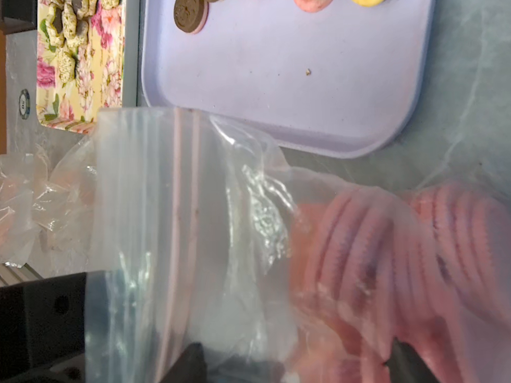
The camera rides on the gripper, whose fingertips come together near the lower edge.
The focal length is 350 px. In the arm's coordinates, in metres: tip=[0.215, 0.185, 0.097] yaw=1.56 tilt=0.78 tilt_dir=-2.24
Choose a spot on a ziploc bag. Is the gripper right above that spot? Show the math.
Ziploc bag: at (346, 258)
Going straight down, the gripper lands at: (416, 277)
Offset right in the picture ≈ 0.001 m
Offset up in the picture ≈ 0.022 m
Picture right, in the arm's axes = (cos(yaw), sin(yaw)) = (cos(1.56), sin(1.56)) = (0.011, 1.000)
Picture up, in the arm's axes = (-sin(yaw), cos(yaw)) = (-1.000, 0.011)
Move = offset right · picture right + offset up · picture up = 0.001 · (0.011, 1.000) + 0.022 · (-1.000, 0.011) = (-0.022, 0.001) m
Target = tip + move = (0.215, 0.185) + (-0.022, 0.001) = (0.193, 0.186) m
Distance to move = √((-0.022)² + 0.001²) = 0.022 m
Lined up (within 0.02 m)? 0.022 ≥ 0.02, so no
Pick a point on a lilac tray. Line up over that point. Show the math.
Lilac tray: at (318, 77)
Going straight down, the gripper lands at: (416, 277)
Offset right in the picture ≈ -0.054 m
Offset up in the picture ≈ 0.092 m
Picture right, in the arm's axes = (cos(yaw), sin(yaw)) = (cos(1.56), sin(1.56)) = (0.011, 1.000)
Picture up, in the arm's axes = (-sin(yaw), cos(yaw)) = (-1.000, 0.011)
Move = offset right · picture right + offset up · picture up = -0.054 · (0.011, 1.000) + 0.092 · (-1.000, 0.011) = (-0.093, -0.053) m
Target = tip + move = (0.215, 0.185) + (-0.093, -0.053) = (0.122, 0.132) m
Distance to move = √((-0.093)² + (-0.053)²) = 0.107 m
Lined up before moving (within 0.02 m)? 0.107 ≥ 0.02, so no
